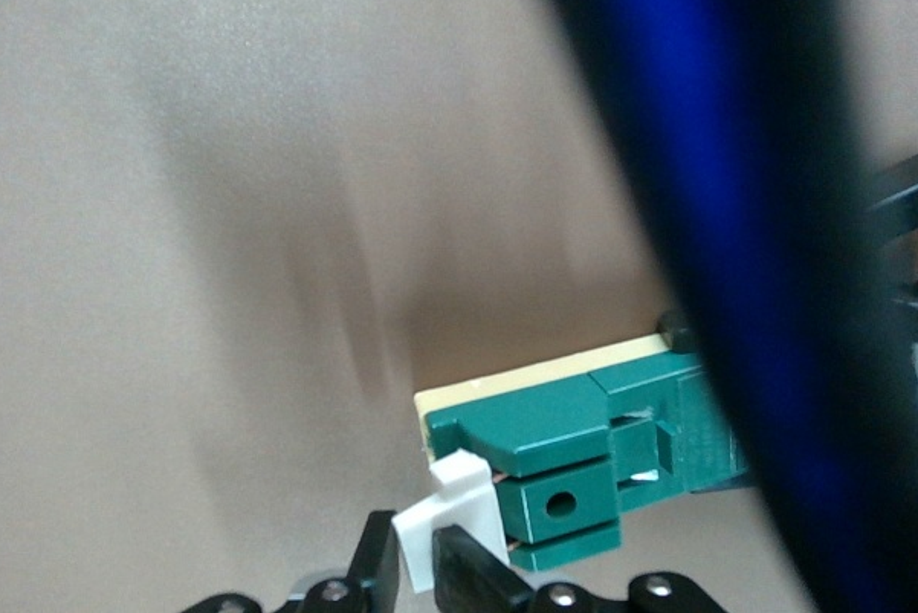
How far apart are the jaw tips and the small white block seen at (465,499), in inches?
1 in
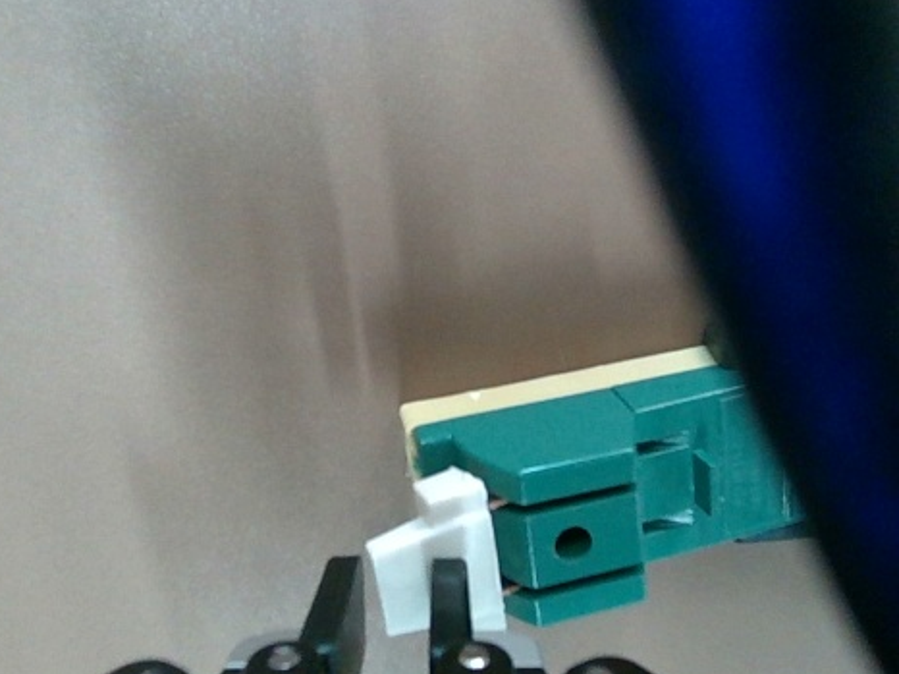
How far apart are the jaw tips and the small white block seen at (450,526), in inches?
1 in
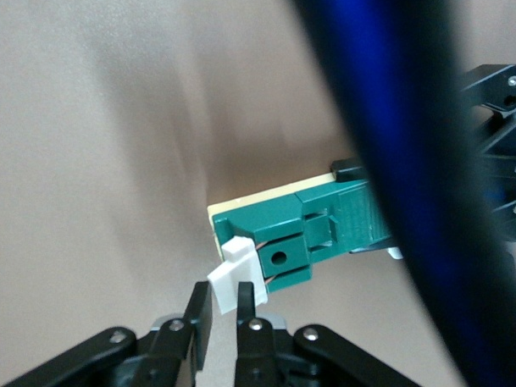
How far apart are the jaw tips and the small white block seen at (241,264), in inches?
1 in
